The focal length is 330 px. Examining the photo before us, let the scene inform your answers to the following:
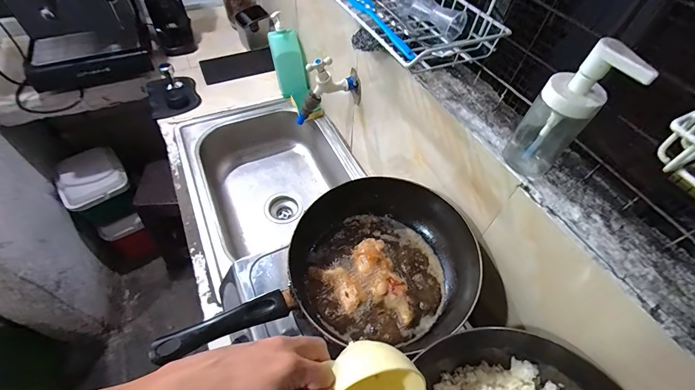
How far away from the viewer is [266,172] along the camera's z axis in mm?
1072

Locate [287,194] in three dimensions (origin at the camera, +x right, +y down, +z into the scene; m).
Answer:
(-0.186, -0.001, 1.019)

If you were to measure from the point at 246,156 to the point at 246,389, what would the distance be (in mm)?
895

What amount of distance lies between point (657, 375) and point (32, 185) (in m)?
1.615

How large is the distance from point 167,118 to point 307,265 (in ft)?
2.456

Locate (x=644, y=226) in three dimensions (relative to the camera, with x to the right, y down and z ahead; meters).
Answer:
(0.350, 0.037, 0.387)

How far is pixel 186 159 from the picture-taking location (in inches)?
35.03

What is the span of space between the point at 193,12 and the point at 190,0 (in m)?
0.048

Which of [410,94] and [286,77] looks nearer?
[410,94]

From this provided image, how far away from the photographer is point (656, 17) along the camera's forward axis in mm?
543

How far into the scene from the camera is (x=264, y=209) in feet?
3.171

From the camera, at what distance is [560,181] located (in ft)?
1.381

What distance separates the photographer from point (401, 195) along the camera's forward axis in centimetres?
57.8

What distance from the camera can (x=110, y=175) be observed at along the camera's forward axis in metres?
1.249

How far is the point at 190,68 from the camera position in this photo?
1.158 meters

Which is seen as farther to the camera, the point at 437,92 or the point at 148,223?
the point at 148,223

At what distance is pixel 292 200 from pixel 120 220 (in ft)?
2.665

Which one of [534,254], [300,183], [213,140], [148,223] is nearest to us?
[534,254]

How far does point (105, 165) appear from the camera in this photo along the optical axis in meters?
1.275

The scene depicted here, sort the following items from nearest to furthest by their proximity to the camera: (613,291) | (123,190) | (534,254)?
(613,291) → (534,254) → (123,190)

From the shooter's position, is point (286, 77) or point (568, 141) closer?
point (568, 141)

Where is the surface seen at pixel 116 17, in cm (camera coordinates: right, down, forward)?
(-79.4, -61.3, 112.8)

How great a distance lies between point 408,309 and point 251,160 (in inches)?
29.81
